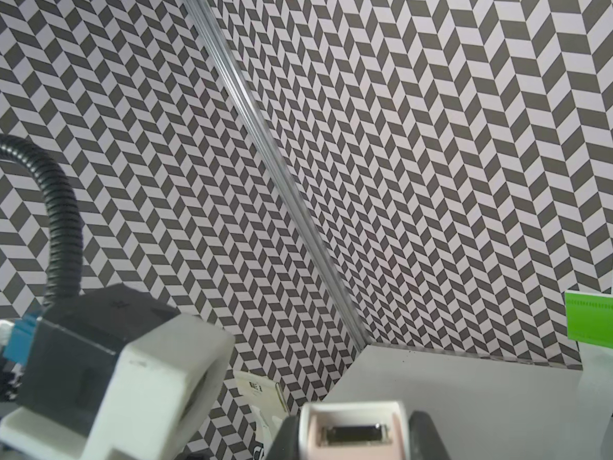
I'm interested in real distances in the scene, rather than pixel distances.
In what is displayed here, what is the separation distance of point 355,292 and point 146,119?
1.722ft

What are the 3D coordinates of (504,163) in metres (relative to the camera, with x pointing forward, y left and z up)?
(0.438, -0.264, 0.082)

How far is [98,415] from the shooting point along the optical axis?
0.311ft

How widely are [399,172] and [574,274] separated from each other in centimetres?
27.8

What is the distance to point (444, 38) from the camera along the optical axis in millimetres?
424

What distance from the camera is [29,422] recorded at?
0.324 ft

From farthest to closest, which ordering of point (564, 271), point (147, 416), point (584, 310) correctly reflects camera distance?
point (564, 271)
point (584, 310)
point (147, 416)

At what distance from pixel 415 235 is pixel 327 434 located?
0.553 metres

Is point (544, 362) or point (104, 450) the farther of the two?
point (544, 362)

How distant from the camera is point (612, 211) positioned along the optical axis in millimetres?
373

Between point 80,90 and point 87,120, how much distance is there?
0.149 feet

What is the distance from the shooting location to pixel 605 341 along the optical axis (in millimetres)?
215

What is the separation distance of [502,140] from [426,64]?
0.450 ft

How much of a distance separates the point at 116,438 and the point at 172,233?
58.6 centimetres

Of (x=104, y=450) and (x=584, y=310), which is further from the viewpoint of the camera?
(x=584, y=310)

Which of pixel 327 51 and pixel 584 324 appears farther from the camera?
pixel 327 51

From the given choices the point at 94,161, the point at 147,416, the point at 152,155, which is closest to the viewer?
the point at 147,416

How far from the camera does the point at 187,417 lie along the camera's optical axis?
0.331ft

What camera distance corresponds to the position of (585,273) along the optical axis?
42.1 centimetres

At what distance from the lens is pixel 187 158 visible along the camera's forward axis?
0.682 metres

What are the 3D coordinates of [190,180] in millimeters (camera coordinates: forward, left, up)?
(681, 213, 86)

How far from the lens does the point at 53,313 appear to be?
97mm

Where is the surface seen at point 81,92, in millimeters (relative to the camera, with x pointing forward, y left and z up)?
(594, 354, 204)
